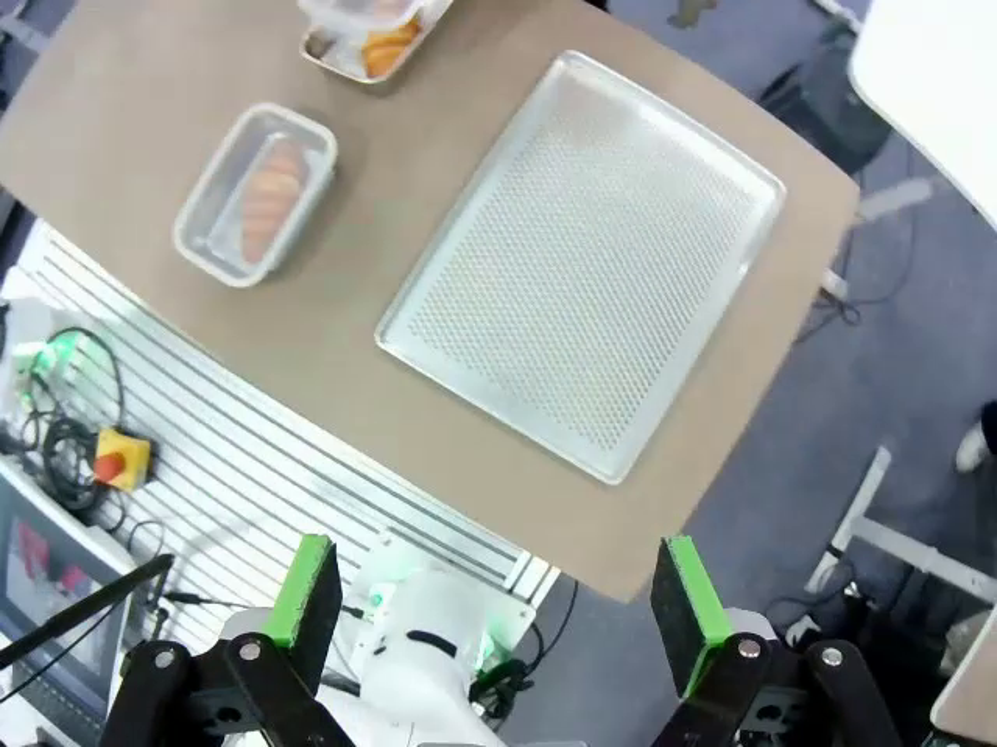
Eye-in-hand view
The true width of the tray at (x=566, y=296) is 31cm.
The tray at (x=566, y=296) sits 59cm from the camera.
